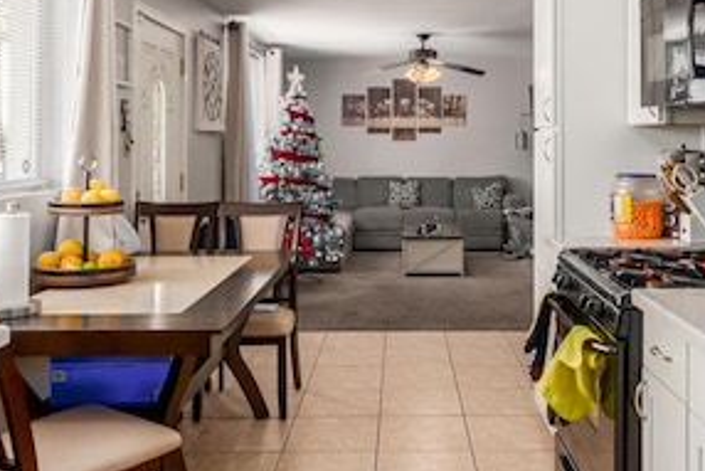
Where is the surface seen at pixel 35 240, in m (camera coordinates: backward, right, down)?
(-3.11, -1.33, 0.00)

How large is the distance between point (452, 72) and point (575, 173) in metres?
6.40

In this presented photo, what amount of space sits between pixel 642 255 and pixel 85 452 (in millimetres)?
1785

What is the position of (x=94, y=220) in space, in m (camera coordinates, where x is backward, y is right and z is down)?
(-3.09, -1.08, -0.08)

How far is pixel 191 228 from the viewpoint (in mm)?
3530

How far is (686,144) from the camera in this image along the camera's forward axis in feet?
9.48

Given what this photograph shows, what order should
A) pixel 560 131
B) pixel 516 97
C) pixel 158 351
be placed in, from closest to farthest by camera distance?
pixel 158 351 < pixel 560 131 < pixel 516 97

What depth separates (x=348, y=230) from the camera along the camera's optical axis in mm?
7949

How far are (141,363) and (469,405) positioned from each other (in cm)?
158

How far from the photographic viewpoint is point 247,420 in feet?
11.2

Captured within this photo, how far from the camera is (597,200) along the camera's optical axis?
2938 mm

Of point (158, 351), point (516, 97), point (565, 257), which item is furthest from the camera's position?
point (516, 97)

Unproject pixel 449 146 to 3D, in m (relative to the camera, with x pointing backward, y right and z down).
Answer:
(-9.31, 1.32, -1.21)

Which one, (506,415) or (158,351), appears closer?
(158,351)

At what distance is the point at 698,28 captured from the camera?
193 cm

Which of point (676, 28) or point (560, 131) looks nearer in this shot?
point (676, 28)

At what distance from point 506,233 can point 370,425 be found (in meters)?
5.36

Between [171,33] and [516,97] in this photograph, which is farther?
[516,97]

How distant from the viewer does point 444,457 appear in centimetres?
296

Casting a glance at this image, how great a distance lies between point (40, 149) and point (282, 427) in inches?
65.2

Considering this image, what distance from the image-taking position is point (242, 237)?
3.71 metres

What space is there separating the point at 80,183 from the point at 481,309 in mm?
3204

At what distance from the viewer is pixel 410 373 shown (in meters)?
3.99
